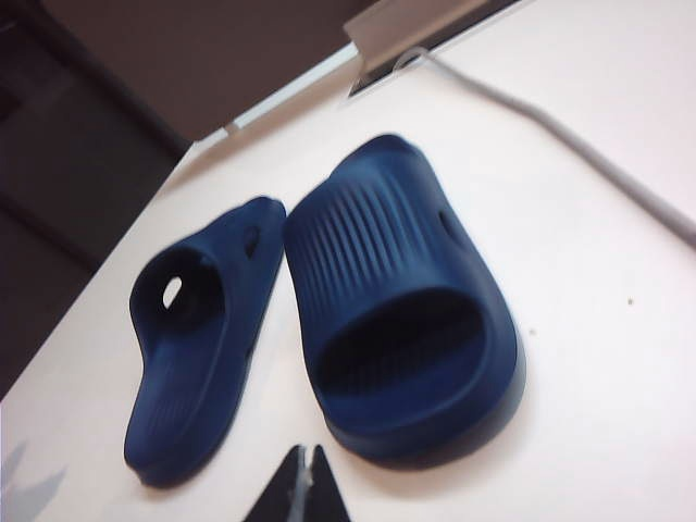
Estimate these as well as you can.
Prompt: What direction, left or right, puts the gripper in line with the slipper located at 197,339?
Response: left

